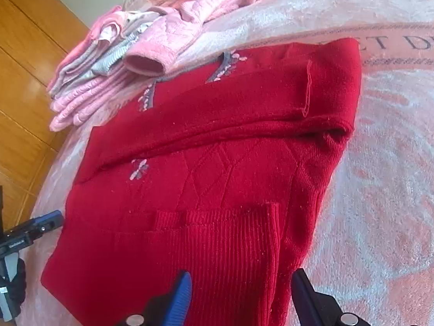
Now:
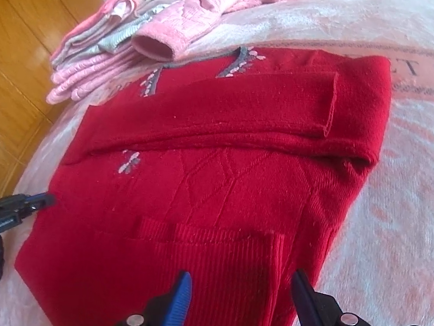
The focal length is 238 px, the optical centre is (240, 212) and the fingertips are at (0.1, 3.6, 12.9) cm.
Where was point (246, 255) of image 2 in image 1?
[249, 226]
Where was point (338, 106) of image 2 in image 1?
[314, 89]
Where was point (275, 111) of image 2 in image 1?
[259, 103]
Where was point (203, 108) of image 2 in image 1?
[198, 111]
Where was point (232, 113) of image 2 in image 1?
[223, 111]
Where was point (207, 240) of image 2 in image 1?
[214, 220]
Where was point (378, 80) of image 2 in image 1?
[347, 60]
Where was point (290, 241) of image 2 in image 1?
[284, 209]
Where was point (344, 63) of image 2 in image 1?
[316, 51]
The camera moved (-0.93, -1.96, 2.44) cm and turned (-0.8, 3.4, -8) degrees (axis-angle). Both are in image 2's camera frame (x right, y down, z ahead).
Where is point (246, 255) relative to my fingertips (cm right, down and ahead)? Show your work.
Same point in image 1: (249, 226)
Lens distortion: small
With the camera's turn undone = (249, 226) rotated by (0.8, -3.4, 8) degrees = (233, 223)
Shift in y = 223 - 255 = -32 px
Pixels from centre = 223 - 212 = 11 px
Depth = (focal length * move down - pixels from centre * move ahead) / shift = (238 * (-1.96) - 11 * 2.44) / (-32) = (-466.48 - 26.84) / (-32) = -493.32 / (-32) = 15.4 cm
Right of the camera = (x - centre x) * depth / focal length = (246 - 240) * 15.4 / 238 = 0.4 cm
Down from the camera = (y - centre y) * depth / focal length = (255 - 212) * 15.4 / 238 = 2.8 cm
From the fingertips = (right, down, depth) - fingertips = (0.4, 2.8, 15.4) - (0.1, 3.6, 12.9) = (0.3, -0.8, 2.5) cm
Between the fingers? no
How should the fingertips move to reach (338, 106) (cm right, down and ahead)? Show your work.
Same point in image 1: (314, 89)
Lens distortion: significant, but it mostly cancels in the depth
With the camera's turn undone = (314, 89) rotated by (0.8, -3.4, 8) degrees = (316, 98)
Shift in x = 316 - 338 = -22 px
Pixels from centre = 316 - 240 = 76 px
Depth = (focal length * move right - pixels from centre * move ahead) / shift = (238 * (-0.93) - 76 * 2.44) / (-22) = (-221.34 - 185.44) / (-22) = -406.78 / (-22) = 18.5 cm
Right of the camera: about 8.8 cm
Down from the camera: about -9.5 cm
From the fingertips = (right, down, depth) - fingertips = (8.8, -9.5, 18.5) - (0.1, 3.6, 12.9) = (8.7, -13.1, 5.6) cm
Between the fingers? no
